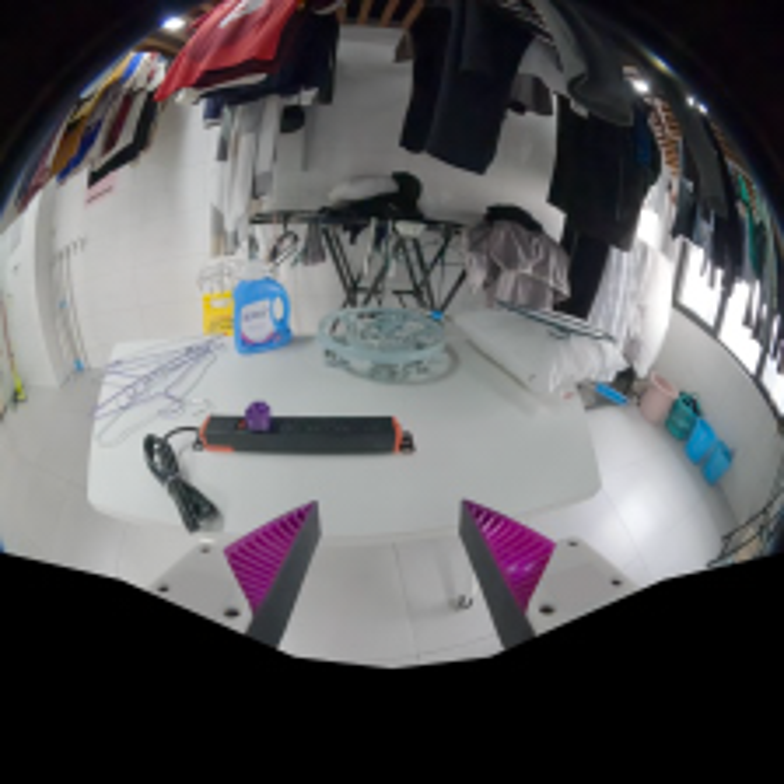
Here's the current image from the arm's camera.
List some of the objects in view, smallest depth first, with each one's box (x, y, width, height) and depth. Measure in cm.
- purple plug: [245, 402, 25, 28]; 41.7 cm
- black power strip: [200, 416, 213, 39]; 43.8 cm
- white plastic bag: [455, 308, 171, 91]; 61.9 cm
- blue detergent bottle: [234, 262, 56, 92]; 66.4 cm
- black pants: [556, 220, 53, 98]; 124.4 cm
- yellow box: [203, 290, 31, 46]; 146.2 cm
- black drying rack: [252, 210, 214, 105]; 173.9 cm

